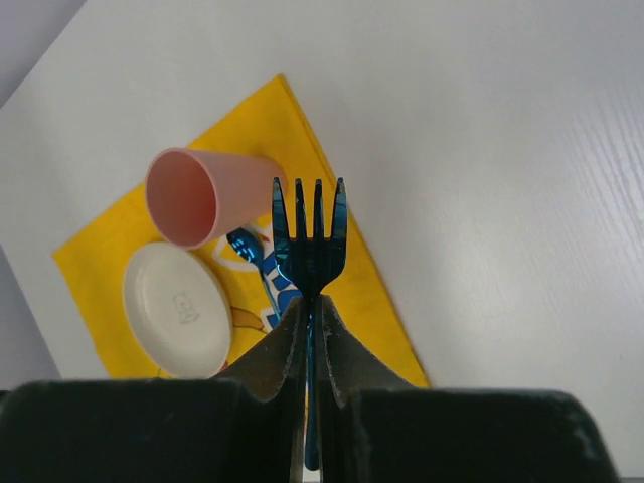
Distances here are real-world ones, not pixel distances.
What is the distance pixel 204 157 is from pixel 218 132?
0.147 meters

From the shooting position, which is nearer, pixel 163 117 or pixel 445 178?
pixel 445 178

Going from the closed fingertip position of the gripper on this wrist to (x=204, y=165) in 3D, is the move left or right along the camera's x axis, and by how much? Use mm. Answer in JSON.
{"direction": "left", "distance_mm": 90}

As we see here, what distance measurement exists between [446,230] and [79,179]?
54.6 centimetres

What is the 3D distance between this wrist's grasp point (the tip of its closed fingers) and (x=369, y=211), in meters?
0.257

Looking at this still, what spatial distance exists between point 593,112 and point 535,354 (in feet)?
0.687

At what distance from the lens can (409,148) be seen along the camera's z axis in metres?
0.364

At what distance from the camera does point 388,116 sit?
1.199 feet

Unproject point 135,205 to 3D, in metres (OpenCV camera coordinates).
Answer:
(-0.262, -0.055, 0.550)

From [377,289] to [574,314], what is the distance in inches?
6.89

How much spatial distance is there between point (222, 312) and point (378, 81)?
33.6cm

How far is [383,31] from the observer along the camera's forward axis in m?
0.350

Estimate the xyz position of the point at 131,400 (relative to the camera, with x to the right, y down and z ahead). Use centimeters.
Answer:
(-1.6, 1.3, 3.3)

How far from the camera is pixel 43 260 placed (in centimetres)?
69.9

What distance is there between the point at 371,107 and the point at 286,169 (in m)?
0.112

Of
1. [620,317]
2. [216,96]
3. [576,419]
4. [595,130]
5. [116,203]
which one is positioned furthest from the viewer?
[116,203]

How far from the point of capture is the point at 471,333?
1.237 ft

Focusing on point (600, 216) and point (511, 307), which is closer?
point (600, 216)

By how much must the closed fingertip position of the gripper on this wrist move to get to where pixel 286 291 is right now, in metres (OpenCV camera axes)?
(-0.038, 0.034, 0.314)

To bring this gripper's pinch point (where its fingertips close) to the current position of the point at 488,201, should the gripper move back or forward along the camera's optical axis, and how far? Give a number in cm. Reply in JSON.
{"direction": "forward", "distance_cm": 19.5}

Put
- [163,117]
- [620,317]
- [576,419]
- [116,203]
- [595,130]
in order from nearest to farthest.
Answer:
[576,419] → [595,130] → [620,317] → [163,117] → [116,203]

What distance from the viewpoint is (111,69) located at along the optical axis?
1.689 feet

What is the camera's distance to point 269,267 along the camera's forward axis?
0.467m

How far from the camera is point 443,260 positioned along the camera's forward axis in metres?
0.374

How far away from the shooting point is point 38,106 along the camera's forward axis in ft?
1.986

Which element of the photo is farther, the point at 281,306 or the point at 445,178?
the point at 281,306

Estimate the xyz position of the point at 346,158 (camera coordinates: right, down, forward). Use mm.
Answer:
(25, -86, 394)
